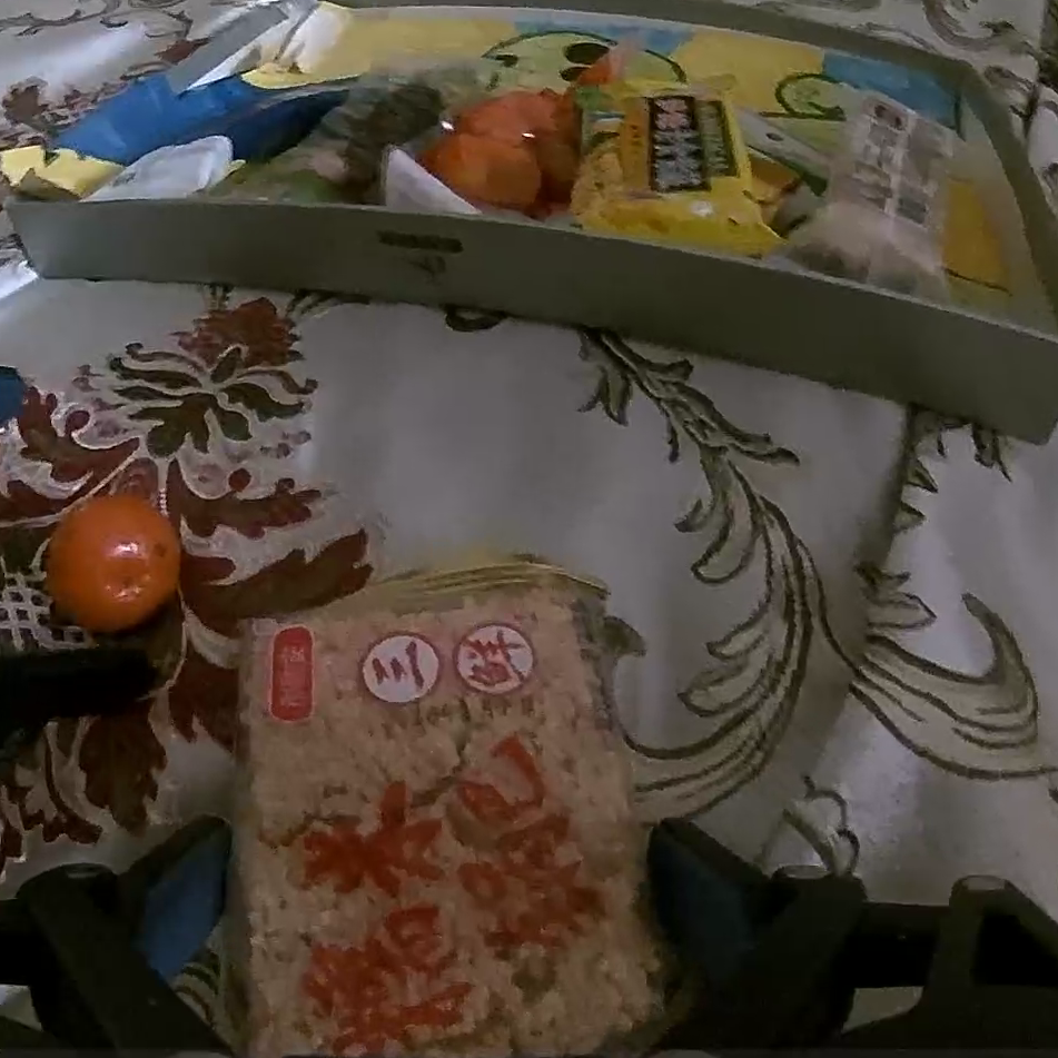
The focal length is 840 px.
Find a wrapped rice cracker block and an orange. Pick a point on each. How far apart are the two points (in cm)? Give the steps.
Wrapped rice cracker block: pixel (445, 846), depth: about 12.7 cm
Orange: pixel (111, 577), depth: about 18.8 cm
Gap in the image plane: about 9.2 cm
Depth gap = 18.8 - 12.7 = 6.1 cm
Distance = sqrt(gap in the image plane^2 + depth gap^2) = sqrt(9.2^2 + 6.1^2) = 11.0 cm
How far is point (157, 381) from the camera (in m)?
0.238
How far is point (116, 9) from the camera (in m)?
0.390
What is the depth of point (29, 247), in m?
0.261
